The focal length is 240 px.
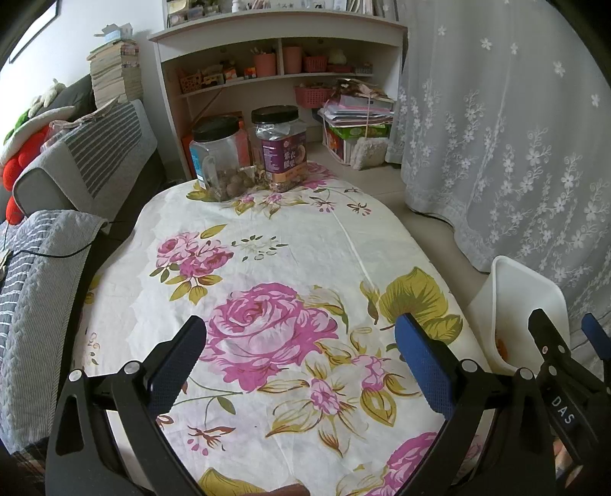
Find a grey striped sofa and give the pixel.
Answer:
(88, 160)

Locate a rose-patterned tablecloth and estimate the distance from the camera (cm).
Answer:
(267, 313), 29.0 cm

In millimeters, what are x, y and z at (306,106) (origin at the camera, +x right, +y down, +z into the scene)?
(27, -747, 1034)

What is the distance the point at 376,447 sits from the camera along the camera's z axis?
0.556 ft

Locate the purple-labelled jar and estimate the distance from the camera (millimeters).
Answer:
(281,149), 409 millimeters

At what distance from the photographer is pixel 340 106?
881 mm

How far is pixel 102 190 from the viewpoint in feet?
1.660

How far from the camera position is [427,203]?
2.413 ft

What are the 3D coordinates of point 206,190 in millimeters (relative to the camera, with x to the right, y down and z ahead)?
(-202, -132, 461)

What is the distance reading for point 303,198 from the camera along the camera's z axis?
45.1 centimetres

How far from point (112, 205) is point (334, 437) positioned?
81.1 centimetres

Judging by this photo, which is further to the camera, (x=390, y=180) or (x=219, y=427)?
(x=390, y=180)

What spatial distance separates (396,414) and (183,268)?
14.19 inches

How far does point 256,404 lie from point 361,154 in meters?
1.036

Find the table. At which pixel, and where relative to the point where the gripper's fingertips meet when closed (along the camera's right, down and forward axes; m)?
[290,244], offset (-0.016, -0.048, 0.241)

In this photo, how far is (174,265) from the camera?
35.1 cm

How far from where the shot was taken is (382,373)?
22.7cm

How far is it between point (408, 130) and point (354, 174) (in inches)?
13.07

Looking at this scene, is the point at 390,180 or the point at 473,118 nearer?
the point at 473,118

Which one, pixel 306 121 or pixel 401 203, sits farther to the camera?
pixel 306 121

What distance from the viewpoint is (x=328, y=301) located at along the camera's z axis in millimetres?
298
